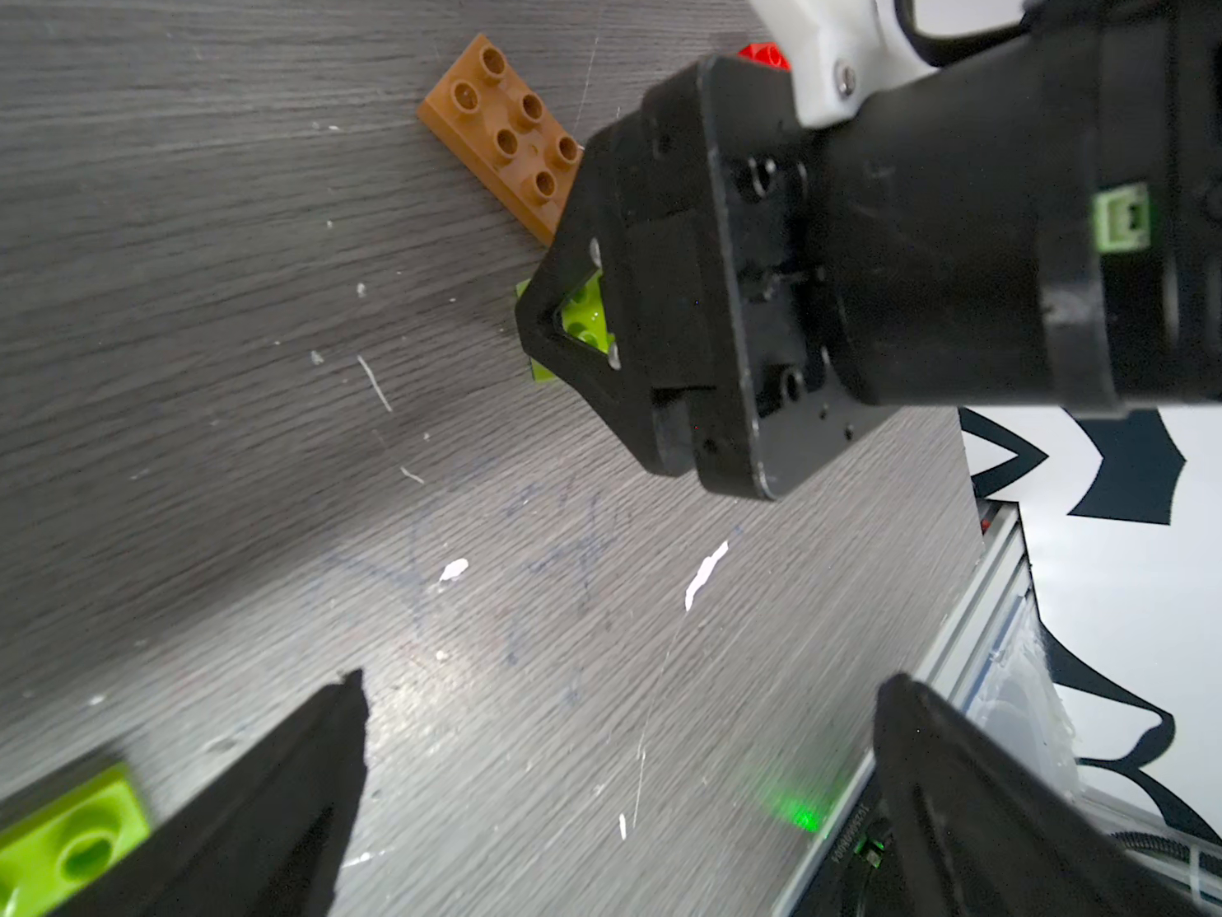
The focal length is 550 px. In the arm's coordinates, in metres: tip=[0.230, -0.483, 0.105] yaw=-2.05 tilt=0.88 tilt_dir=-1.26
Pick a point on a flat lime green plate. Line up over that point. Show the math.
Flat lime green plate: pixel (22, 853)
Going straight down, the gripper lands at: (422, 620)
Gap right in the image ≈ -0.077 m
Gap up in the image ≈ -0.027 m
Image right, in the arm's axes = (cos(yaw), sin(yaw)) = (cos(-2.05), sin(-2.05)) = (-0.461, -0.887)
Image up, in the arm's axes = (-sin(yaw), cos(yaw)) = (0.887, -0.461)
Move = gap right × image right + gap up × image up = -0.077 × (-0.461, -0.887) + (-0.027) × (0.887, -0.461) = (0.012, 0.081) m
Goal = tip + move = (0.230, -0.483) + (0.012, 0.081) = (0.242, -0.402) m
Length of the move = √(0.012² + 0.081²) = 0.082 m
Lined up before the move (within 0.02 m)? 0.082 ≥ 0.02, so no
